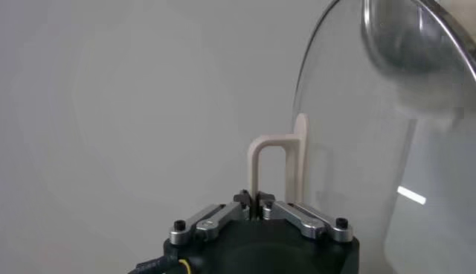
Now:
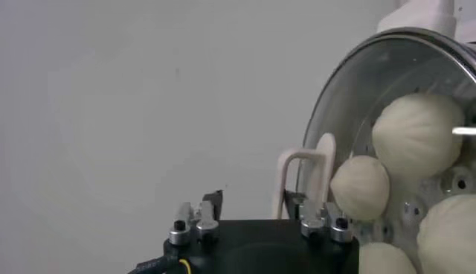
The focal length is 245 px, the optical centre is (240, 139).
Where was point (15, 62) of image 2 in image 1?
out of view
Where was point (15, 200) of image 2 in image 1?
[65, 55]
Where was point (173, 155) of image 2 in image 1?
out of view
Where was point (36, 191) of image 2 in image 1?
[82, 44]
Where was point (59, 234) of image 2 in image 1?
[110, 88]
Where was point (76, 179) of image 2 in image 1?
[117, 29]
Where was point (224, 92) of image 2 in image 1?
out of view
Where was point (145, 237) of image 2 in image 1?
[191, 87]
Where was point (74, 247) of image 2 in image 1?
[125, 101]
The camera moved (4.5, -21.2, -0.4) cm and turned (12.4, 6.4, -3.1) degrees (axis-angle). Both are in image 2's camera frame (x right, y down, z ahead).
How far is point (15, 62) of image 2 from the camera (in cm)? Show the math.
Match in image 1: out of view, so can't triangulate
Estimated depth ~ 47.5 cm
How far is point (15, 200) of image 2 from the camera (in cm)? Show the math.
Match in image 1: (65, 55)
Lens distortion: small
Corrected for the turn = (65, 55) rotated by (-12.4, -6.4, 3.1) degrees = (35, 96)
Disparity in y = 96 - 200 = -104 px
Pixels from centre = 96 - 139 = -43 px
Depth = (focal length * move down - pixels from centre * move ahead) / disparity = (245 * (-21.2) - (-43) * (-0.4)) / (-104) = (-5194 - 17.2) / (-104) = -5211.2 / (-104) = 50.1 cm
